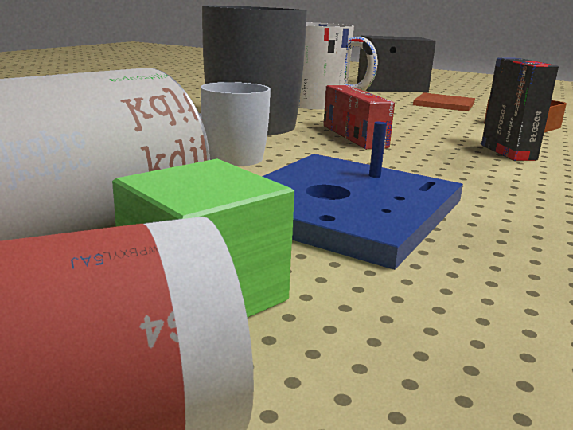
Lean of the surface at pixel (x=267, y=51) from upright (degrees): 1
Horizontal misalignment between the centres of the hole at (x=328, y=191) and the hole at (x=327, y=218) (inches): 1.5
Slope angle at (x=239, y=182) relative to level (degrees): 0
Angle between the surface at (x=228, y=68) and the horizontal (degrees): 88
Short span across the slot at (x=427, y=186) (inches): 0.2
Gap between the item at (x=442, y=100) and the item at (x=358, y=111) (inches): 5.8
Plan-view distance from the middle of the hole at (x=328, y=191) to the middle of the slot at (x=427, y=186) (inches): 2.3
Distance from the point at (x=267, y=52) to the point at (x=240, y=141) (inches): 3.9
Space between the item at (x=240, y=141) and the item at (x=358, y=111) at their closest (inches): 3.2
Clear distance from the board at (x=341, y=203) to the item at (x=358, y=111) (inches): 2.8
